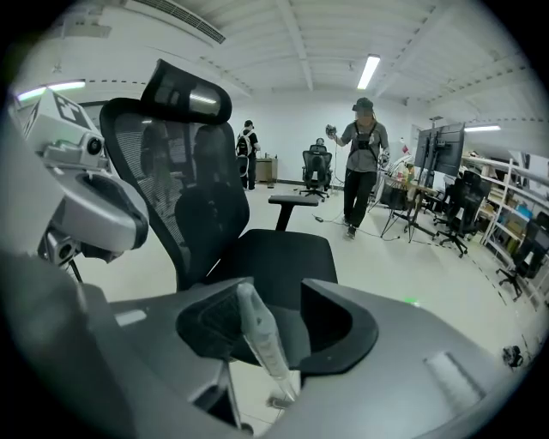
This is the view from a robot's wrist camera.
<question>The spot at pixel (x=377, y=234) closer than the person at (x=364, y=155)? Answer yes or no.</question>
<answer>No</answer>
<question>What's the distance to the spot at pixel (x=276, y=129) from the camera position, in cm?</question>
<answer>317.0 cm</answer>
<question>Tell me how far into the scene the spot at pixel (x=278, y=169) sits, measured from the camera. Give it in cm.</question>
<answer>364.0 cm</answer>
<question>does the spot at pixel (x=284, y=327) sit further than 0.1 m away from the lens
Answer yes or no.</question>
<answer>Yes</answer>
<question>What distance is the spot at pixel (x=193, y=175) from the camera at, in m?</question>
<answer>0.340 m</answer>
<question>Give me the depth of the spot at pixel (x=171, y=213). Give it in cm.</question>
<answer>27.5 cm</answer>
